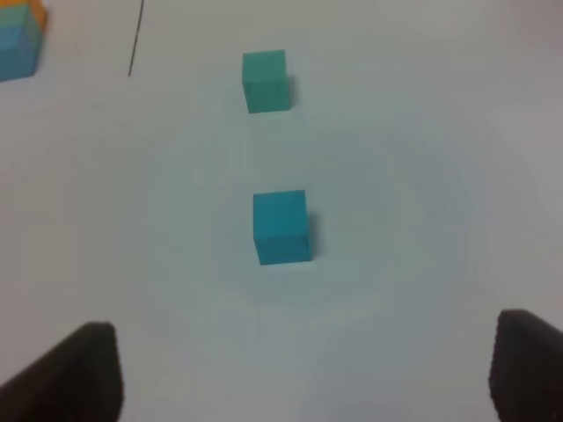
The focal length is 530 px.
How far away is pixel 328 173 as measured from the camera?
0.460 m

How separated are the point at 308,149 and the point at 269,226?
4.83 inches

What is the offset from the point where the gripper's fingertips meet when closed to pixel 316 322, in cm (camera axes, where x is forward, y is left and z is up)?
(25.6, -2.1, -4.6)

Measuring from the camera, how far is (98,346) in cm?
10.7

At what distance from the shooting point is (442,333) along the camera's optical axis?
0.364m

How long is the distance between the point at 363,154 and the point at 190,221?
163 mm

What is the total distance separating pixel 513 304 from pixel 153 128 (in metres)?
0.348

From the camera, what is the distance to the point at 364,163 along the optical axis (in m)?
0.464

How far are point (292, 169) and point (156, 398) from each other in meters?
0.219

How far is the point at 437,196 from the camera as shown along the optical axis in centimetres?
43.6

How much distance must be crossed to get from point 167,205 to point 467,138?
26.9 centimetres

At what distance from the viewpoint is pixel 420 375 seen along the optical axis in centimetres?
34.7

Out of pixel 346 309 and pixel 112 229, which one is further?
pixel 112 229

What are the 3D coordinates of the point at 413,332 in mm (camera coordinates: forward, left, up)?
(366, -92, -81)

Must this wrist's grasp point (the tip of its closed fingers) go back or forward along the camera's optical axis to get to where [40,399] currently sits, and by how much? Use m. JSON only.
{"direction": "back", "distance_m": 0.033}

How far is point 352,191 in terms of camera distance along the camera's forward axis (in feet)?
1.465

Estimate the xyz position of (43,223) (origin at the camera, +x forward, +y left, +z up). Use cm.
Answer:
(45.0, 19.9, -0.8)

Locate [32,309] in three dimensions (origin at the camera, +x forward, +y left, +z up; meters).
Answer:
(0.401, 0.185, -0.071)

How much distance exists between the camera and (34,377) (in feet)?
0.302

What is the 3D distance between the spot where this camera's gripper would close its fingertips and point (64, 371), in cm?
5.0

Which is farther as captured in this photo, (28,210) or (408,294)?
(28,210)

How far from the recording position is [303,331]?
37.2 cm

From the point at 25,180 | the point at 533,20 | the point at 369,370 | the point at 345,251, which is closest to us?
the point at 369,370

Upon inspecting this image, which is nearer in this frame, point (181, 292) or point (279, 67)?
point (181, 292)

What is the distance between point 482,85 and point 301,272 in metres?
0.268

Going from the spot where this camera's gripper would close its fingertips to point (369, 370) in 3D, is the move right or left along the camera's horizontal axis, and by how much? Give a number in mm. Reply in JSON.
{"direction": "right", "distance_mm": 55}

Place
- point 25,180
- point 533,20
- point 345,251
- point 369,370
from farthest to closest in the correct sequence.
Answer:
point 533,20 > point 25,180 > point 345,251 > point 369,370
